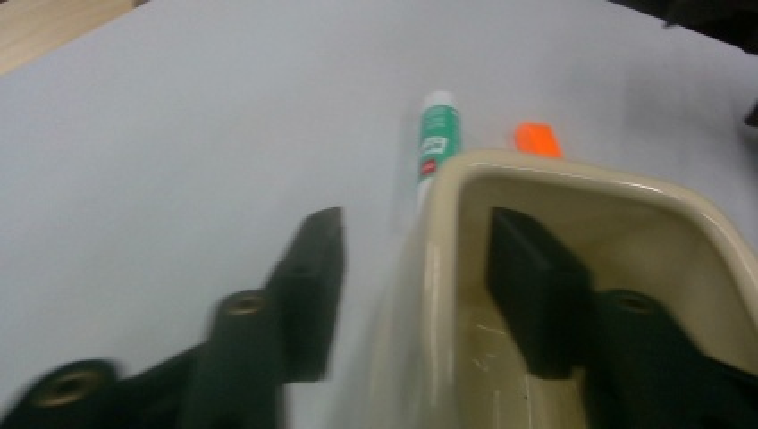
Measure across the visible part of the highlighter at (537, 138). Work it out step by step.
Real size ≈ 2.8 cm
Endpoints: (513, 135), (558, 142)
Size in the image = √((558 − 513)² + (142 − 135)²) = 46 px
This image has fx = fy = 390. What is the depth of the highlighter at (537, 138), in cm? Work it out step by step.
Distance from the camera = focal length × real size ÷ size in the image = 390 × 2.8 ÷ 46 = 23.7 cm
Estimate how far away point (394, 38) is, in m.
0.31
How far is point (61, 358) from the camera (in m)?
0.15
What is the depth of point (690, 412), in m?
0.05
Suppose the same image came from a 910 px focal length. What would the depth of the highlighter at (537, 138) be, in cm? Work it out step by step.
Distance from the camera = focal length × real size ÷ size in the image = 910 × 2.8 ÷ 46 = 55.4 cm
